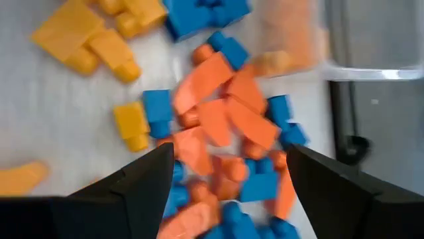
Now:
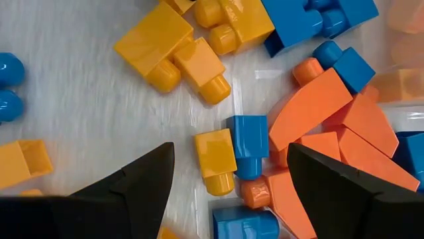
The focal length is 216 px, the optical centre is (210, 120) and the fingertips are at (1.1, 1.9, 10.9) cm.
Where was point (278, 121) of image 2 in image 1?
[179, 93]
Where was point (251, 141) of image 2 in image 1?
[159, 109]
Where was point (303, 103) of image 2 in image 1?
[198, 79]
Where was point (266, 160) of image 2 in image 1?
[173, 123]
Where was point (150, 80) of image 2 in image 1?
[69, 65]
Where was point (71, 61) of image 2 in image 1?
out of view
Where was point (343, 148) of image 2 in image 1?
[228, 110]
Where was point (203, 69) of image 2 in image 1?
[114, 55]
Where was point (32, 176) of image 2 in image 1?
out of view
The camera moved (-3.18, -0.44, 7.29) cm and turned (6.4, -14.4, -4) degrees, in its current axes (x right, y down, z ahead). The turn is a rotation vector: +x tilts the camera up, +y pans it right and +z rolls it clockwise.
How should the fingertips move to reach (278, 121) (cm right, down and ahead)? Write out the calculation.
Same point in image 1: (179, 93)
Lens distortion: small
Without the rotation = (179, 93) rotated by (-6.4, 14.4, 4) degrees = (235, 117)
Shift in x = 235 - 278 = -43 px
Pixels from centre = 235 - 210 = 25 px
Depth = (focal length * move right - pixels from centre * move ahead) / shift = (216 * (-3.18) - 25 * 7.29) / (-43) = (-686.88 - 182.25) / (-43) = -869.13 / (-43) = 20.2 cm
Right of the camera = (x - centre x) * depth / focal length = (278 - 210) * 20.2 / 216 = 6.4 cm
Down from the camera = (y - centre y) * depth / focal length = (121 - 120) * 20.2 / 216 = 0.1 cm
Offset = (right, down, depth) - fingertips = (6.4, 0.1, 20.2) - (1.1, 1.9, 10.9) = (5.3, -1.8, 9.3) cm
Between the fingers? no
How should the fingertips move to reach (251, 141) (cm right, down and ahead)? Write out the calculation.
Same point in image 1: (159, 109)
Lens distortion: small
Without the rotation = (159, 109) rotated by (-6.4, 14.4, 4) degrees = (214, 132)
Shift in x = 214 - 251 = -37 px
Pixels from centre = 214 - 210 = 4 px
Depth = (focal length * move right - pixels from centre * move ahead) / shift = (216 * (-3.18) - 4 * 7.29) / (-37) = (-686.88 - 29.16) / (-37) = -716.04 / (-37) = 19.4 cm
Right of the camera = (x - centre x) * depth / focal length = (251 - 210) * 19.4 / 216 = 3.7 cm
Down from the camera = (y - centre y) * depth / focal length = (141 - 120) * 19.4 / 216 = 1.9 cm
Offset = (right, down, depth) - fingertips = (3.7, 1.9, 19.4) - (1.1, 1.9, 10.9) = (2.6, 0.0, 8.5) cm
Between the fingers? no
